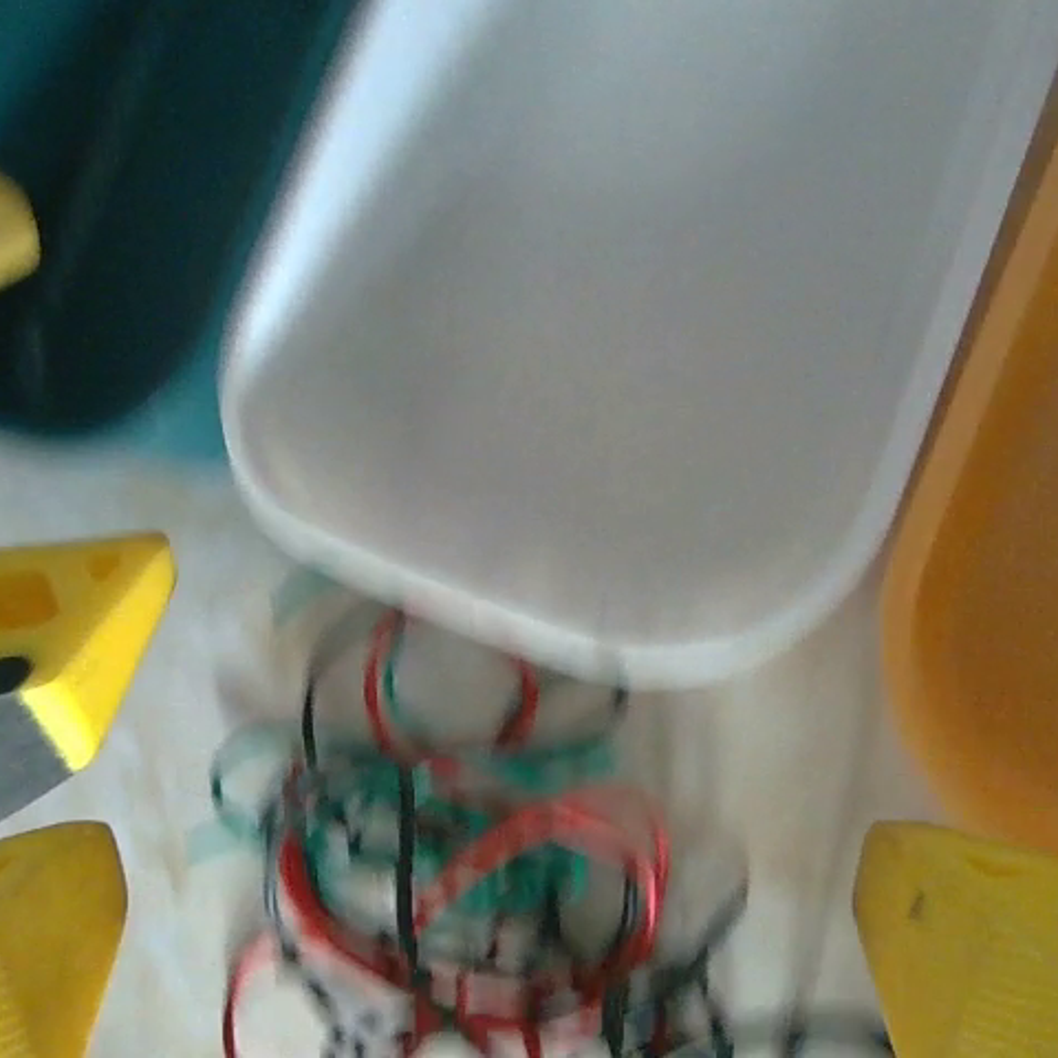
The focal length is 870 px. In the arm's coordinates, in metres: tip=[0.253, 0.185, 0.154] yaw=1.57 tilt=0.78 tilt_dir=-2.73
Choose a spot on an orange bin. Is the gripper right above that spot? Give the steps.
Orange bin: pixel (1039, 594)
Where the gripper would land: (694, 803)
Error right in the image: about 0.084 m
Error up in the image: about 0.048 m
Image right, in the arm's axes = (cos(yaw), sin(yaw)) = (cos(1.57), sin(1.57)) = (0.001, 1.000)
Image up, in the arm's axes = (-sin(yaw), cos(yaw)) = (-1.000, 0.001)
Move = error right * image right + error up * image up = 0.084 * (0.001, 1.000) + 0.048 * (-1.000, 0.001) = (-0.048, 0.084) m
Target = tip + move = (0.253, 0.185) + (-0.048, 0.084) = (0.205, 0.269) m
Distance to move = sqrt((-0.048)^2 + 0.084^2) = 0.097 m
Lined up (within 0.02 m)? 0.097 >= 0.02, so no
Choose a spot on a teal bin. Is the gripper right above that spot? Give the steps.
Teal bin: pixel (146, 120)
Where the gripper would land: (694, 803)
Error right in the image: about -0.194 m
Error up in the image: about 0.257 m
Image right, in the arm's axes = (cos(yaw), sin(yaw)) = (cos(1.57), sin(1.57)) = (0.001, 1.000)
Image up, in the arm's axes = (-sin(yaw), cos(yaw)) = (-1.000, 0.001)
Move = error right * image right + error up * image up = -0.194 * (0.001, 1.000) + 0.257 * (-1.000, 0.001) = (-0.257, -0.194) m
Target = tip + move = (0.253, 0.185) + (-0.257, -0.194) = (-0.004, -0.009) m
Distance to move = sqrt((-0.257)^2 + (-0.194)^2) = 0.322 m
Lined up (within 0.02 m)? 0.322 >= 0.02, so no
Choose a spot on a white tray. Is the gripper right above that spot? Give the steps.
White tray: pixel (607, 296)
Where the gripper would land: (694, 803)
Error right in the image: about -0.015 m
Error up in the image: about 0.143 m
Image right, in the arm's axes = (cos(yaw), sin(yaw)) = (cos(1.57), sin(1.57)) = (0.001, 1.000)
Image up, in the arm's axes = (-sin(yaw), cos(yaw)) = (-1.000, 0.001)
Move = error right * image right + error up * image up = -0.015 * (0.001, 1.000) + 0.143 * (-1.000, 0.001) = (-0.143, -0.015) m
Target = tip + move = (0.253, 0.185) + (-0.143, -0.015) = (0.110, 0.170) m
Distance to move = sqrt((-0.143)^2 + (-0.015)^2) = 0.144 m
Lined up (within 0.02 m)? 0.144 >= 0.02, so no
